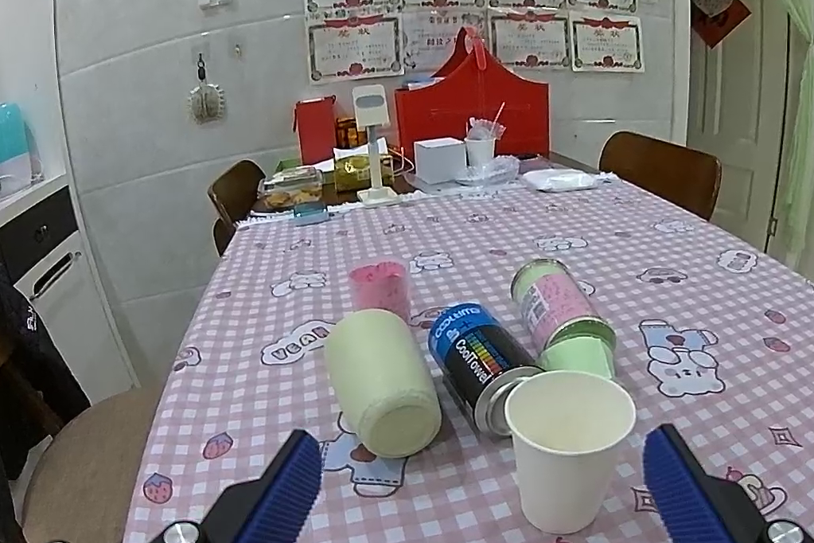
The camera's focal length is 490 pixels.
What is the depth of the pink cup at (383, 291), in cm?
49.9
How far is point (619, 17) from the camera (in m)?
1.411
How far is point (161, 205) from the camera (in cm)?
124.6
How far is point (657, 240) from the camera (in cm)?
73.0
